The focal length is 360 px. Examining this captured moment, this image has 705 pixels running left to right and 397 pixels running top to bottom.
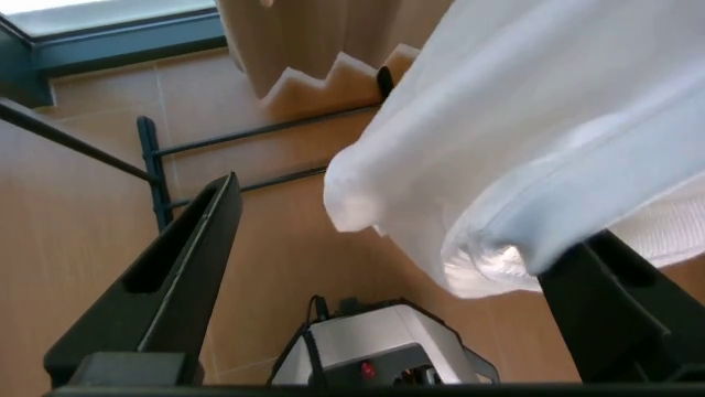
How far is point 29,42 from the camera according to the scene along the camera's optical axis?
102.0 cm

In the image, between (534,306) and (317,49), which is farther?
(534,306)

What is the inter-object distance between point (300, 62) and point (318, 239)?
1.748ft

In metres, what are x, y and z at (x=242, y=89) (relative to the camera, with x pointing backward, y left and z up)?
(-1.141, 0.331, 0.346)

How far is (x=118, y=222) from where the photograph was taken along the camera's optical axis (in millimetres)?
1060

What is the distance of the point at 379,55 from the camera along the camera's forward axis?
110.9 centimetres

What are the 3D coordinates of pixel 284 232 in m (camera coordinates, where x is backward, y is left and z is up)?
(-1.112, 0.193, -0.100)

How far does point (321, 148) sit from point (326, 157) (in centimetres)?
3.4

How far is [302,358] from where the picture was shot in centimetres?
82.3

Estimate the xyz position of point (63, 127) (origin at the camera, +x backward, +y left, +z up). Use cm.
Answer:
(-107.6, 85.0, 21.6)

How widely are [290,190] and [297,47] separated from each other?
0.41 meters

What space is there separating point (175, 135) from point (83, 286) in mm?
507

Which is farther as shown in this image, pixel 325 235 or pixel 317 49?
pixel 325 235

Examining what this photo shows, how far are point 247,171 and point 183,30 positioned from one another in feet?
1.50

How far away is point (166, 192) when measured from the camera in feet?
3.53

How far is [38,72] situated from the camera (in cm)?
103.3

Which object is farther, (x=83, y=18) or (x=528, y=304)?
(x=528, y=304)

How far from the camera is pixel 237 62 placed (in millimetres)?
1048

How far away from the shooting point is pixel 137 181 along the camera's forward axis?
1.08 m

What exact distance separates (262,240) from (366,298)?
1.190 ft

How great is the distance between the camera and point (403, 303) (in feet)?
2.83
